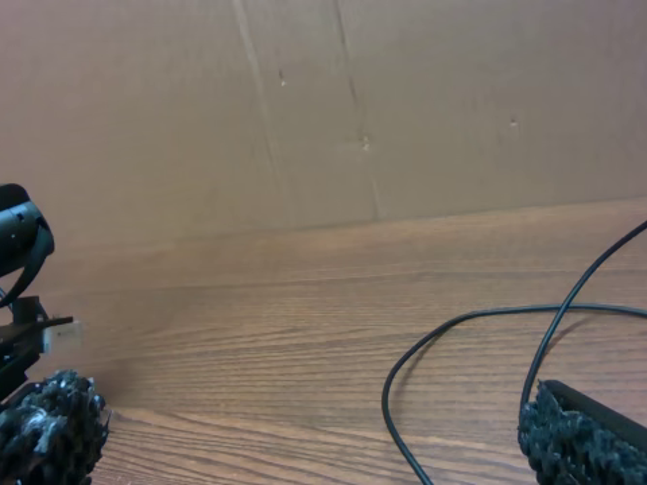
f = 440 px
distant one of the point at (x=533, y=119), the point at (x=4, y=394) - the point at (x=533, y=119)
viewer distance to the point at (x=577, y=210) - 536 mm
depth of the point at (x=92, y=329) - 563 mm
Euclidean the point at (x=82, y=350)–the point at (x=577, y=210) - 624 mm
